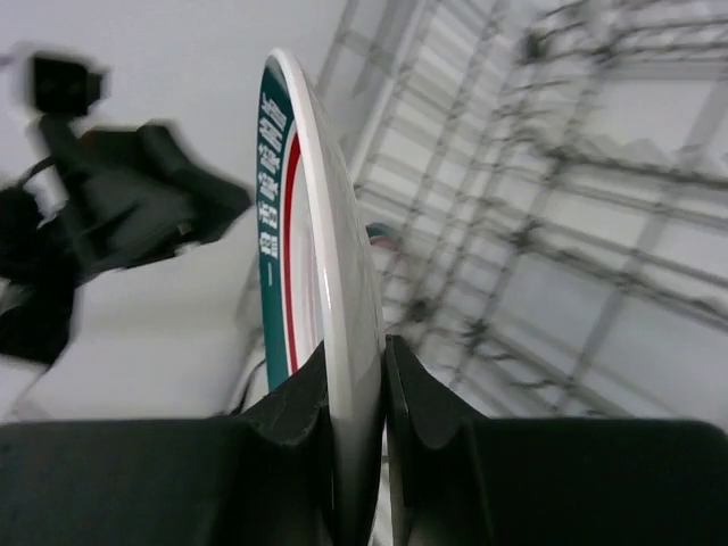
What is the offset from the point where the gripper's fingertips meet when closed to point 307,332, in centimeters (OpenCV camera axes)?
(-3.0, 0.6, 7.7)

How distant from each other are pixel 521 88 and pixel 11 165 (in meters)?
0.70

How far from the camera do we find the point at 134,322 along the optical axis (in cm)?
83.1

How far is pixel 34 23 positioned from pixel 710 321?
0.86 m

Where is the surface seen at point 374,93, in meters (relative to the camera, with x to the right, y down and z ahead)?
(0.005, -0.356, 0.861)

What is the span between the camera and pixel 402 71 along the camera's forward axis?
733mm

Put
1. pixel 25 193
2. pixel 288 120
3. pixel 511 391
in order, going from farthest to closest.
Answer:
pixel 511 391 > pixel 25 193 > pixel 288 120

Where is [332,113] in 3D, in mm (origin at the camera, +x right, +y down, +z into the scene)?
(-75, -313, 846)

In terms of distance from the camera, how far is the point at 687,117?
0.37 m

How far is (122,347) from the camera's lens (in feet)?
2.75

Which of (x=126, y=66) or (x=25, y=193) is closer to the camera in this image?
(x=25, y=193)

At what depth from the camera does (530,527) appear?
0.03 meters

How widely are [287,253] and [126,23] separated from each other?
2.106ft

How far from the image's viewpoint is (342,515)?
0.282ft

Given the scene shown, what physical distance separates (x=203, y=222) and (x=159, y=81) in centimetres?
51.3

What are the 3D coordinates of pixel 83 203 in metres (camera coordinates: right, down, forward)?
(-0.179, -0.047, 0.274)

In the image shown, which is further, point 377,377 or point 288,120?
point 288,120

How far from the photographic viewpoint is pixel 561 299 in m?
0.42

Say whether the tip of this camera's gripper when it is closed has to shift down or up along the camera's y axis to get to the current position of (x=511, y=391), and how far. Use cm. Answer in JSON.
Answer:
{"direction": "down", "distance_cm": 9.1}

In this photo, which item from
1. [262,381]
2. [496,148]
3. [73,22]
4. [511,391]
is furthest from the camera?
[262,381]

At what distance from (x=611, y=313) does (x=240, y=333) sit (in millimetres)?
741

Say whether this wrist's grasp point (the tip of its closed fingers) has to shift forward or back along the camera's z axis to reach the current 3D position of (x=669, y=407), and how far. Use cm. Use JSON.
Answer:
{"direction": "forward", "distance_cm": 18.8}

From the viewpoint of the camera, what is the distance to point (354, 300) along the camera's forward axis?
0.10 meters

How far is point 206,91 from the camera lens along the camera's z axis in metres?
0.74

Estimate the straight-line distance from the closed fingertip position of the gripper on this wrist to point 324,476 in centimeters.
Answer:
7.7

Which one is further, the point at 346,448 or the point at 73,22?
the point at 73,22

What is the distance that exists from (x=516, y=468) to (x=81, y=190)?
1.037 feet
